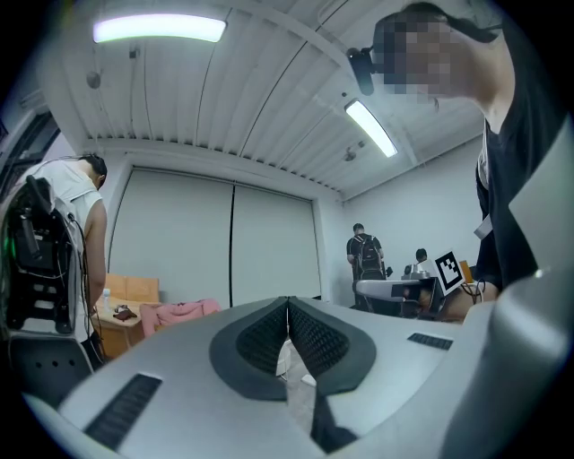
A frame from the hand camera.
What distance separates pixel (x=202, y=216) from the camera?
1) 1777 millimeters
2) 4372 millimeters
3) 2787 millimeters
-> 1)
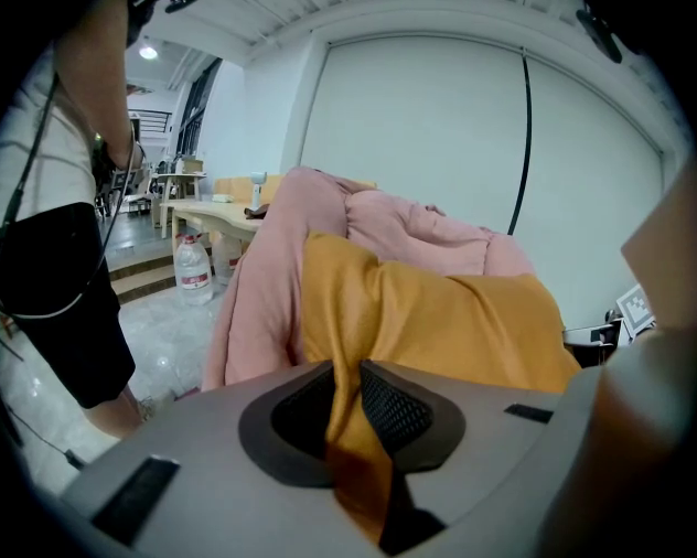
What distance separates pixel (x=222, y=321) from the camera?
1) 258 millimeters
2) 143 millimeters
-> 2)
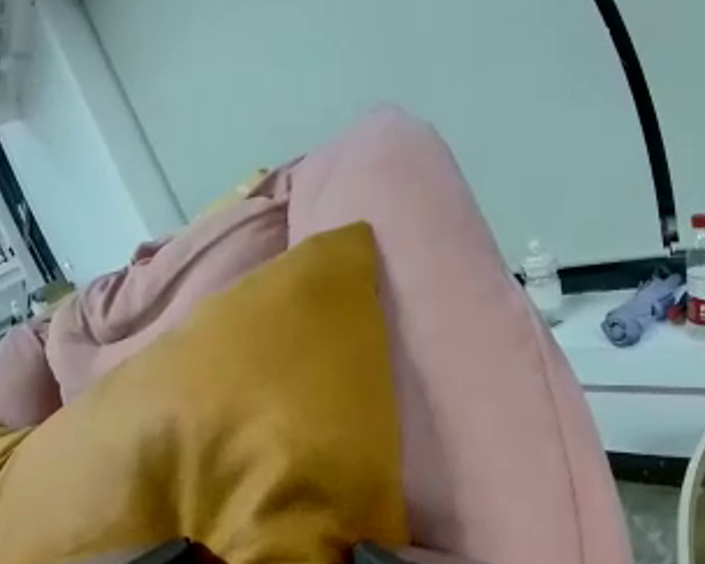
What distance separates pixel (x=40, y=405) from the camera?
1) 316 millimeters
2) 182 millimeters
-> 1)
